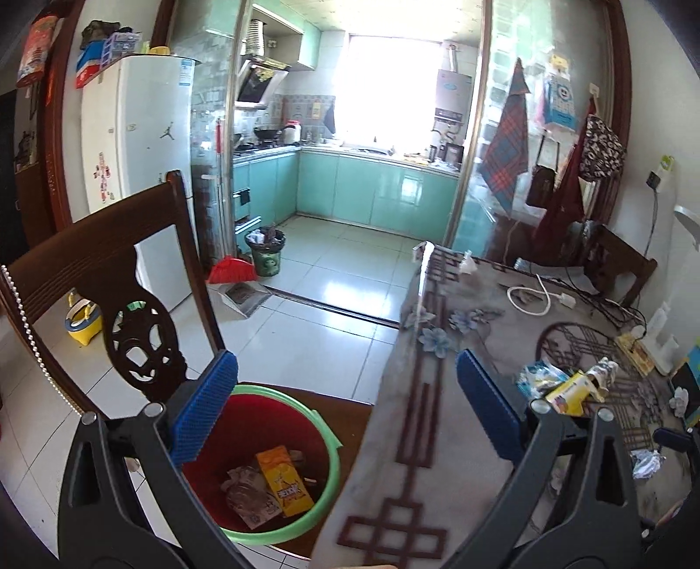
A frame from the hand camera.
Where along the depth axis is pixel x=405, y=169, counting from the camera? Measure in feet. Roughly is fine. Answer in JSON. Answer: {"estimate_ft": 8}
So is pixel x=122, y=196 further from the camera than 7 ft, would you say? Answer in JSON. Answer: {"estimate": false}
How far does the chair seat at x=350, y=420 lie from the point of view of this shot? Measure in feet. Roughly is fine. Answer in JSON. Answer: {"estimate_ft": 2}
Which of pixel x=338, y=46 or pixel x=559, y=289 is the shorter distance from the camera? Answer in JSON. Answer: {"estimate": "pixel x=559, y=289"}
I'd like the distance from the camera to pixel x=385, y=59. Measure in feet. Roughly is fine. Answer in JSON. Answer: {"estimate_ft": 8}
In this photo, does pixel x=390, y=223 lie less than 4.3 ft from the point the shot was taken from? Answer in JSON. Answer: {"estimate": false}
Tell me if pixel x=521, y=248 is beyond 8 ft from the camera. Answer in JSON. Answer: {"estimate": false}
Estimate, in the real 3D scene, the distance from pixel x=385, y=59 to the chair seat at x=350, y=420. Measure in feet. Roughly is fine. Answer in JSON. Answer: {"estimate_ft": 11}
